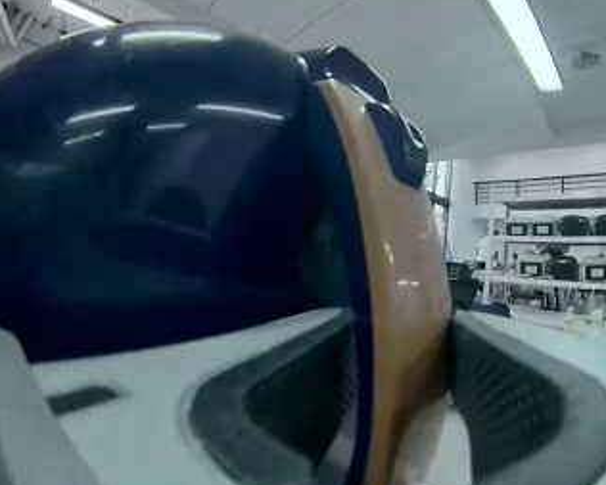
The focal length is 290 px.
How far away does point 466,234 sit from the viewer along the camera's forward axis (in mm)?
6200

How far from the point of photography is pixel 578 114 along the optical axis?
1876 mm

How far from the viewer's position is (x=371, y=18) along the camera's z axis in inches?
67.19

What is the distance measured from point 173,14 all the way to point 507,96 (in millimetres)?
3145

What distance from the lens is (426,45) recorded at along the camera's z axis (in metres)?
1.77

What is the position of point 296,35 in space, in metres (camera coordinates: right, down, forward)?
(-0.177, -1.746, 2.179)

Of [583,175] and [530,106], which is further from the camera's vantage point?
[583,175]

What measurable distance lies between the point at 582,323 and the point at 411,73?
259.6 cm

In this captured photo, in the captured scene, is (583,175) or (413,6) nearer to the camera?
(413,6)

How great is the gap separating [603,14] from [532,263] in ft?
7.67

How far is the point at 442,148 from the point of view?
11.573ft

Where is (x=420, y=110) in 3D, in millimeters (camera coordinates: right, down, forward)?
(1254, -1471, 2813)

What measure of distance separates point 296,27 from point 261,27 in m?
0.34

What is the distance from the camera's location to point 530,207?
7.926 feet

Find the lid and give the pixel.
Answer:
(121, 184)

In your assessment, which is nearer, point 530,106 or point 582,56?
point 582,56

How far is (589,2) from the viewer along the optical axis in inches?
30.64

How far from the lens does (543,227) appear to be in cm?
216.6
